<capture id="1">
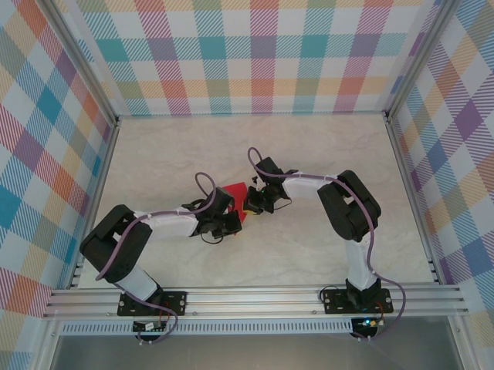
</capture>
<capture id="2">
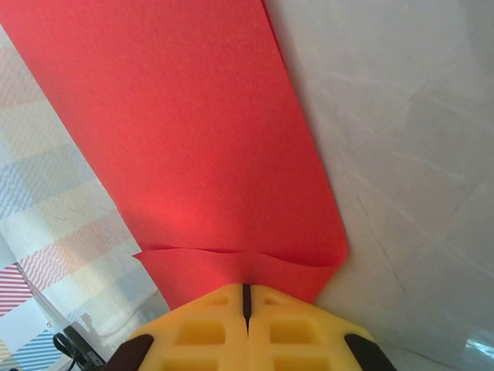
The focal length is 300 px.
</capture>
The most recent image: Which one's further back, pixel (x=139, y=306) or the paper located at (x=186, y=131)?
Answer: pixel (x=139, y=306)
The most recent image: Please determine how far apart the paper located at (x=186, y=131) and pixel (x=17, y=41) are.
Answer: about 90 mm
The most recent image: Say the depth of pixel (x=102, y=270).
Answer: about 196 mm
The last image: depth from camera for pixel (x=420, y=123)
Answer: about 46 mm
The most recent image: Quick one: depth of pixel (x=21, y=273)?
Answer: about 547 mm
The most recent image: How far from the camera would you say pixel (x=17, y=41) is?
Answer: about 115 mm
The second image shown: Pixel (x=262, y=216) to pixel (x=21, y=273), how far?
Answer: about 642 mm
